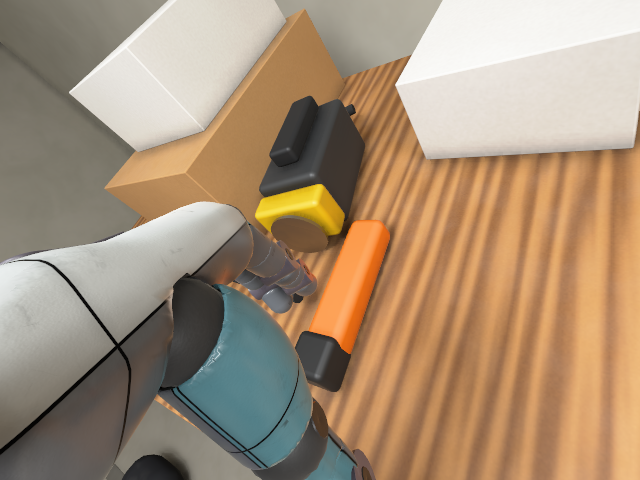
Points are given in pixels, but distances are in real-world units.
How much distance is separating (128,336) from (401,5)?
1.284 m

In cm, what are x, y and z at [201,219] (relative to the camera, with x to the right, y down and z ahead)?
(-4.3, -0.7, 12.2)

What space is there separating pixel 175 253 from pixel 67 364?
0.041m

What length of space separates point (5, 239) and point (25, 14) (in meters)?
1.289

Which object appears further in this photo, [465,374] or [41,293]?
[465,374]

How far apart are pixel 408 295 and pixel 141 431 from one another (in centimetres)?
195.8

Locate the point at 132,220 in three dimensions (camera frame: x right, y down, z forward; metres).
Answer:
(-1.484, -0.154, 2.668)

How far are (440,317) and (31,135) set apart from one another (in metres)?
2.779

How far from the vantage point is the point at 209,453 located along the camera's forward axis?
1.507 m

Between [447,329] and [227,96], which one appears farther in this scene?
[227,96]

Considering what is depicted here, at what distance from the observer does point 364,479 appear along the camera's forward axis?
0.440ft

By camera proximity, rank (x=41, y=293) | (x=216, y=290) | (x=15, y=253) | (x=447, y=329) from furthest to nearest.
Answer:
(x=15, y=253) > (x=447, y=329) > (x=216, y=290) > (x=41, y=293)

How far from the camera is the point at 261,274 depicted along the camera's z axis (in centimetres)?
19.5

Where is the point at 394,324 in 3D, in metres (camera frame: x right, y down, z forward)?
(0.102, 0.116, 0.462)

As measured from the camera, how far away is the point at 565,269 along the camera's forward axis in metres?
0.390

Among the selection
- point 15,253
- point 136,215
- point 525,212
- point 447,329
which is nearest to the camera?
point 447,329

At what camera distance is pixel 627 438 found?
289mm

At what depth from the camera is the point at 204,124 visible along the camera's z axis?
2.192 feet

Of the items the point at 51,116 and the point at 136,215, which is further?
the point at 136,215

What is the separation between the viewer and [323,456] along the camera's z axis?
120 millimetres

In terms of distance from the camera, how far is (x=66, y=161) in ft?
7.631

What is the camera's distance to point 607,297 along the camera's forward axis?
1.161 ft

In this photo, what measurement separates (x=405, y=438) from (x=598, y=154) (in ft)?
1.449
